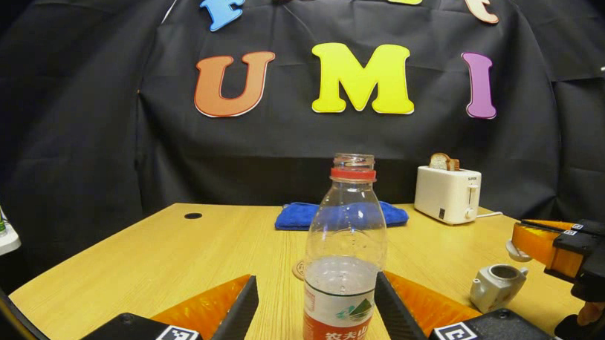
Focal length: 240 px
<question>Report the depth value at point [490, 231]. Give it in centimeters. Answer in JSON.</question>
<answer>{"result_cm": 44.1}</answer>
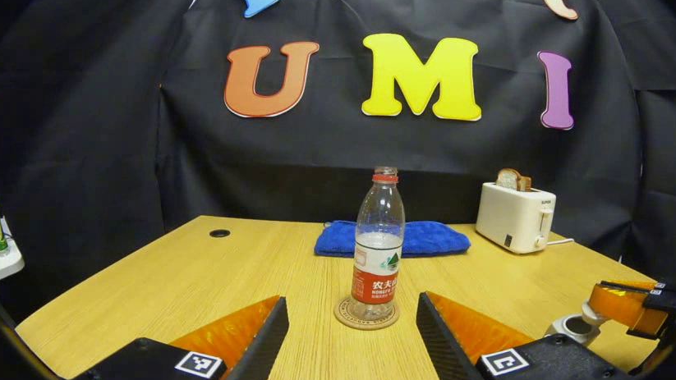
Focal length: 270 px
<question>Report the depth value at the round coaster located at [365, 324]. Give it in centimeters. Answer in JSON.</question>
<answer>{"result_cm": 29.1}</answer>
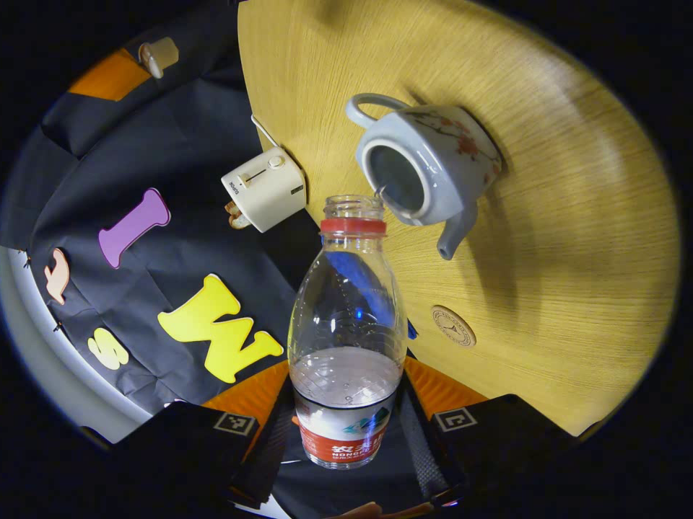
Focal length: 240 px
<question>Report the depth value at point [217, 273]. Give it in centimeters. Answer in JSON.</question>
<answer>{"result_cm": 57.7}</answer>
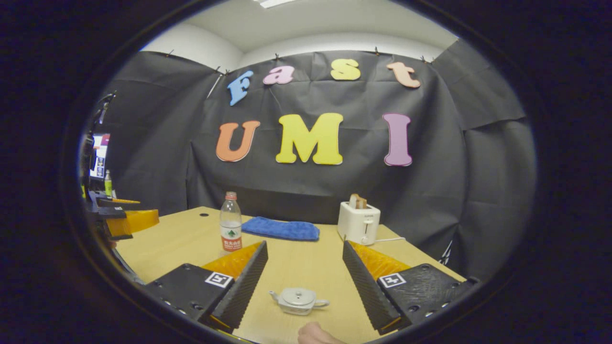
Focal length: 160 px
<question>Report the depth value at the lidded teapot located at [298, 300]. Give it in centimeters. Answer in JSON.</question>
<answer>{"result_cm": 18.3}</answer>
